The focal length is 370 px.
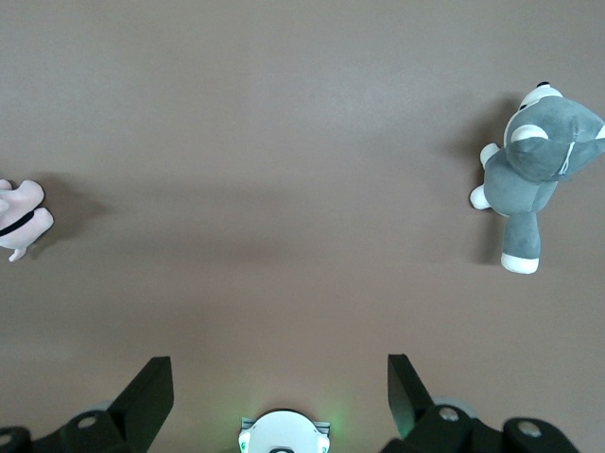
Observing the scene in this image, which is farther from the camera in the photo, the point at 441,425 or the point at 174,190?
the point at 174,190

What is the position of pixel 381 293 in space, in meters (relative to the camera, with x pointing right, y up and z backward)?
(0.142, -0.121, -0.679)

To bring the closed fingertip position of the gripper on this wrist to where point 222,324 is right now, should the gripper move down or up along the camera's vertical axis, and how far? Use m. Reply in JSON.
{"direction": "down", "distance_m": 0.124}

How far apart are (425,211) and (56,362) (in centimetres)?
77.0

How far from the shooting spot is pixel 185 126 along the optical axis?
0.610 m

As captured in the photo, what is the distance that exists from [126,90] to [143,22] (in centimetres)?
10.9

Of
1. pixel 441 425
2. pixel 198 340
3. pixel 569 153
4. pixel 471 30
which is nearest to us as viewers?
pixel 441 425

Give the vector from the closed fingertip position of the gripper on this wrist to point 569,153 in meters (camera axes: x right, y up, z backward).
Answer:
(0.354, 0.157, -0.305)

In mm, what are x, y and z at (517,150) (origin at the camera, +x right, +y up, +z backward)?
(287, 105, -489)

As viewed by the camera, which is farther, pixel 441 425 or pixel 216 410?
pixel 216 410

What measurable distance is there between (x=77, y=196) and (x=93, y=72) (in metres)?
0.213

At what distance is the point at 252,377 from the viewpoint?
2.380ft

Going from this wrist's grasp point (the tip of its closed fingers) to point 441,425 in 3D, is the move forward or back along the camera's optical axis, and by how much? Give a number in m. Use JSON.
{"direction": "back", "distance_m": 0.065}

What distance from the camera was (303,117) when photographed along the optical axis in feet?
1.986

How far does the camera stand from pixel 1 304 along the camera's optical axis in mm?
690

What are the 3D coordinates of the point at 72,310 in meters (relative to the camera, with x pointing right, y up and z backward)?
(-0.444, -0.157, -0.692)

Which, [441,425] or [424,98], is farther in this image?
[424,98]

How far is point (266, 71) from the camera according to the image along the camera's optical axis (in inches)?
23.16

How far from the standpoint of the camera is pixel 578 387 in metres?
0.722

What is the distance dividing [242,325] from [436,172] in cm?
45.0

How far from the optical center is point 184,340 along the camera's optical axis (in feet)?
2.314

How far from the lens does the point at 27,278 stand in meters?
0.677

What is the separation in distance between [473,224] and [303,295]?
0.330 m

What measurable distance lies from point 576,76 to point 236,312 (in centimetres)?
70.3

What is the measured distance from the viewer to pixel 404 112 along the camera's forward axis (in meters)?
0.602

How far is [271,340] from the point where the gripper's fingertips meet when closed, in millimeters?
565

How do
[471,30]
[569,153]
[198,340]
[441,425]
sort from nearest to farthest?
[441,425] → [569,153] → [471,30] → [198,340]
